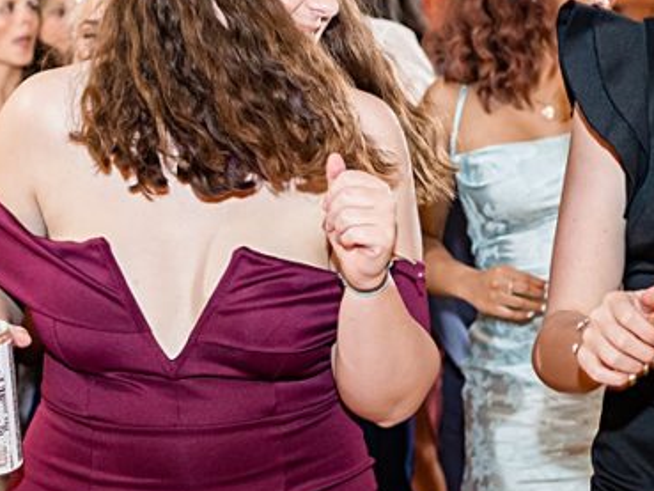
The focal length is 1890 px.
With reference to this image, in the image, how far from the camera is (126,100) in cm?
209

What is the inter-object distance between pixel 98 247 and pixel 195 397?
194 mm

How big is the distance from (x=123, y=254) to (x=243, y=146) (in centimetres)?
18

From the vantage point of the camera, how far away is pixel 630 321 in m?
1.83

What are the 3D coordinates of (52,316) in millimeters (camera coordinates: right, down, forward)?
(-296, 77, 2107)

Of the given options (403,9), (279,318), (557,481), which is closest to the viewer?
(279,318)

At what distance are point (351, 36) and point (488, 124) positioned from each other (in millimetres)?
959

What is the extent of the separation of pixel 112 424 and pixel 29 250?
0.21 metres

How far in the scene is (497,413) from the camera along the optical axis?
3.41 meters

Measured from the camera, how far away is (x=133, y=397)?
210cm

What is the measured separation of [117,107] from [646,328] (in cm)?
64

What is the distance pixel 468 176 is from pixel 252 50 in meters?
1.40

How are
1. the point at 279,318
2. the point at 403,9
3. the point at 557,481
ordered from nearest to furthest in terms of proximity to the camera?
the point at 279,318
the point at 557,481
the point at 403,9

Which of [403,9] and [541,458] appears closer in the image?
[541,458]

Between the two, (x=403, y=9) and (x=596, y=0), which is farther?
(x=403, y=9)

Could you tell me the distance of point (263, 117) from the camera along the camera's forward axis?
6.78 feet

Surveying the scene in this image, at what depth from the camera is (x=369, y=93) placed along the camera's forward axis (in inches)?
97.9

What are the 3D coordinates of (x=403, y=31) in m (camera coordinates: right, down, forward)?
(0.16, -0.46, 4.08)

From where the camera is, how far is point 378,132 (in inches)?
86.5

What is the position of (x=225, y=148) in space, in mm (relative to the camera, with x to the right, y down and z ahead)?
(-108, -106, 2075)

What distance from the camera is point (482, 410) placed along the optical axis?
3435 millimetres

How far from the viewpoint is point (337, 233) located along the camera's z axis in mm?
2000

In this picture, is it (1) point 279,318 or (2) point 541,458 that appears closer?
(1) point 279,318
